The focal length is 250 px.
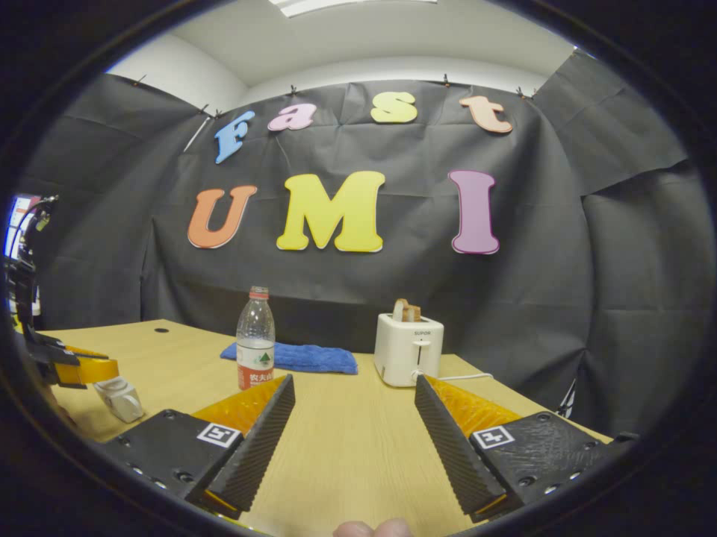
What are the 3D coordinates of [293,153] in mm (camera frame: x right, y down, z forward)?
(-274, -557, 881)

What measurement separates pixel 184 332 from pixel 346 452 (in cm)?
79.7

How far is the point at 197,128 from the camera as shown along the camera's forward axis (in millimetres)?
1118

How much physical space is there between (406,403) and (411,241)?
1.681ft

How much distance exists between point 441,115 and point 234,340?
1303mm

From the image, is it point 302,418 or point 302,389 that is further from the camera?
point 302,389

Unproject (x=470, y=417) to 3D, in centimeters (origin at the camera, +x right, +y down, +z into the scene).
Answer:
(5.5, 8.2, 8.6)

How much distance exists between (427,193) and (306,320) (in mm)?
617

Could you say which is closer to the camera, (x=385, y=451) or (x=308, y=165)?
(x=385, y=451)

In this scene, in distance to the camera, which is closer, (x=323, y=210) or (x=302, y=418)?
(x=302, y=418)

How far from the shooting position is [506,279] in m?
0.622

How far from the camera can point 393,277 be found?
716 millimetres

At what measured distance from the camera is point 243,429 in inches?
2.89

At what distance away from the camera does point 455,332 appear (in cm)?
67.6

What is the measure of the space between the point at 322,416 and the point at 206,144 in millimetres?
1604

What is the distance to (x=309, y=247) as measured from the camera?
0.784 m

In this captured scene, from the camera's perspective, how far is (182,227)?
0.903 meters

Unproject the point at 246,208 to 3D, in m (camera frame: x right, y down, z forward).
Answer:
(-0.456, -0.279, 0.867)

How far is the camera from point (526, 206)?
2.017ft

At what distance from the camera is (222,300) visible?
0.807 m

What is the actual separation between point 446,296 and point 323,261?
40.4 cm

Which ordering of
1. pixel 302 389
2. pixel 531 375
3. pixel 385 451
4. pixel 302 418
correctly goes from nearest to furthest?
pixel 385 451 → pixel 302 418 → pixel 302 389 → pixel 531 375

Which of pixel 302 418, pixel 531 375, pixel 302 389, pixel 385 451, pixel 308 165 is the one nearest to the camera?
pixel 385 451
